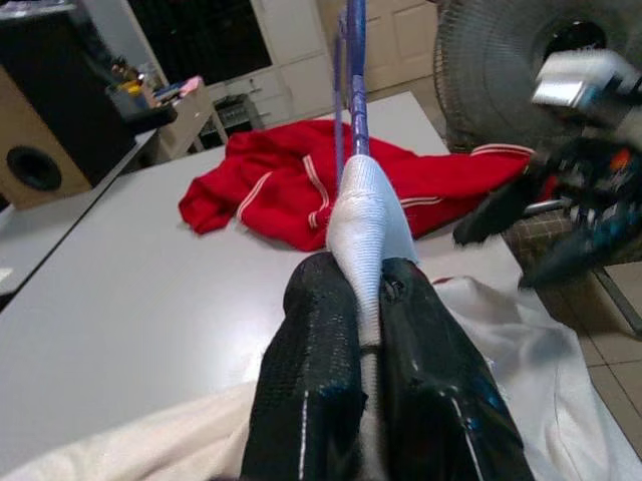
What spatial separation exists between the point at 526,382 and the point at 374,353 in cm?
27.6

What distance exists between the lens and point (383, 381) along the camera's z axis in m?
0.066

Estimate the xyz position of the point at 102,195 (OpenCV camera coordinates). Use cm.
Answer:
(-47.1, -10.7, 86.6)

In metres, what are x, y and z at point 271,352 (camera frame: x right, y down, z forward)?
(-0.008, 0.017, 0.065)

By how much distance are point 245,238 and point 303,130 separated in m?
0.184

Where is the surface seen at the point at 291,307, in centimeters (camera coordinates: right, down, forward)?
(-0.6, 1.1, 7.3)

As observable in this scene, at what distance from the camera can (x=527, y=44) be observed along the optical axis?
29.70 inches

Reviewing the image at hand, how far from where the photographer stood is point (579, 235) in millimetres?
226

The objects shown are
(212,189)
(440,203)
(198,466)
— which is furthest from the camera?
(212,189)

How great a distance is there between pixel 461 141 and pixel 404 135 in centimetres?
33.9

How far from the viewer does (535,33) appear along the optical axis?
0.741 metres

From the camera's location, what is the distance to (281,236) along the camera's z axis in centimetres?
50.9

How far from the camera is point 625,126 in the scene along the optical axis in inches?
8.69

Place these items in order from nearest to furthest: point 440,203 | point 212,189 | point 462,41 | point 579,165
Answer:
point 579,165 → point 440,203 → point 212,189 → point 462,41

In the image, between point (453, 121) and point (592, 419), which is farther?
point (453, 121)

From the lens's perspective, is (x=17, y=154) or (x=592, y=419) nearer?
(x=592, y=419)

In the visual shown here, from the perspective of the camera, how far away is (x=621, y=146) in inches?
8.86

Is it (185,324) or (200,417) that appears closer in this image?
(200,417)

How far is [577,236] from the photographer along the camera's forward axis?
0.226m

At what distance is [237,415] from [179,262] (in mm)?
292

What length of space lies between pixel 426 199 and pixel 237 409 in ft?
0.895

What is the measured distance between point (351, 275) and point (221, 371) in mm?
345

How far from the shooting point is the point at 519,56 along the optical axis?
2.527 feet
